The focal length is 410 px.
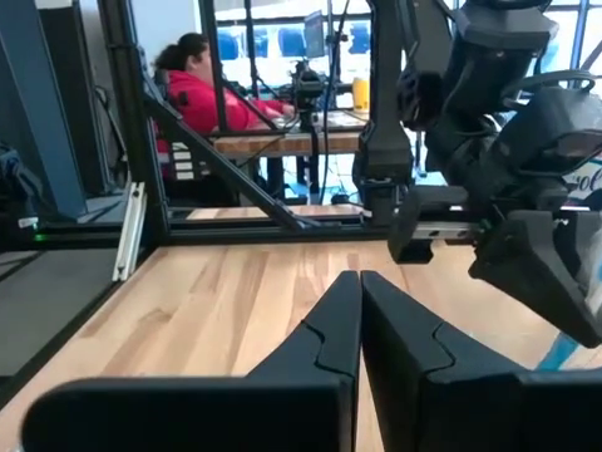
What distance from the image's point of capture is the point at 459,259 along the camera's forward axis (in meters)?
0.55

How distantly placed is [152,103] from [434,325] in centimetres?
59.5

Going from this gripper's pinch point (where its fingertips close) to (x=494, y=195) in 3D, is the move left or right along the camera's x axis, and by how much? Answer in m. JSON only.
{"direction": "right", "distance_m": 0.102}

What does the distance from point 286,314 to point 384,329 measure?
0.39 m

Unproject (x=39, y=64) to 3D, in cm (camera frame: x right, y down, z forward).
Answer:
(-191.7, -118.6, 308.8)

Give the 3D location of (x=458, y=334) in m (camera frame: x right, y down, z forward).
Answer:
(0.028, 0.019, 0.070)

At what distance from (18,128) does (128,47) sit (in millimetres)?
2920

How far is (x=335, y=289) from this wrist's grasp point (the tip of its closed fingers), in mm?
18

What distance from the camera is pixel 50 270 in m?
0.60

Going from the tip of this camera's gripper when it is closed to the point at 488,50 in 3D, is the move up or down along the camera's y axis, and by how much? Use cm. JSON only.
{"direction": "up", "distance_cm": 13.4}

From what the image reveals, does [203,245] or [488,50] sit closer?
[488,50]

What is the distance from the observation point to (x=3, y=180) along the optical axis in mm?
635

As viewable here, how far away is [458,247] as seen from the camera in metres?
0.58

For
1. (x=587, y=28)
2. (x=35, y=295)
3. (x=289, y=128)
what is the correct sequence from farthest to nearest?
(x=587, y=28) > (x=289, y=128) > (x=35, y=295)

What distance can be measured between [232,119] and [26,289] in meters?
1.39

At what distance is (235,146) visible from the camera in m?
1.62

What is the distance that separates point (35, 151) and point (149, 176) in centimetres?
296.9

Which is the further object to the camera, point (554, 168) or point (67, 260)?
point (67, 260)

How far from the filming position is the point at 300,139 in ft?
5.17

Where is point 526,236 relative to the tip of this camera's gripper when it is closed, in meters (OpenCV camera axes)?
(0.113, -0.011, 0.119)

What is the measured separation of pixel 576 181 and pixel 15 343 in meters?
0.61

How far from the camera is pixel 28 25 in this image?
300.5cm

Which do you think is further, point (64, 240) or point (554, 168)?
point (64, 240)

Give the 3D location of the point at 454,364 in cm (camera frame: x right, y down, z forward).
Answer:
(2.3, 2.1, 6.0)

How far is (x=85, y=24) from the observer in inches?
127.96

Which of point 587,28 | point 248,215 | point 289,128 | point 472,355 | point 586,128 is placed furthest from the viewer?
point 587,28

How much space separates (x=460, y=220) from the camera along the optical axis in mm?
254
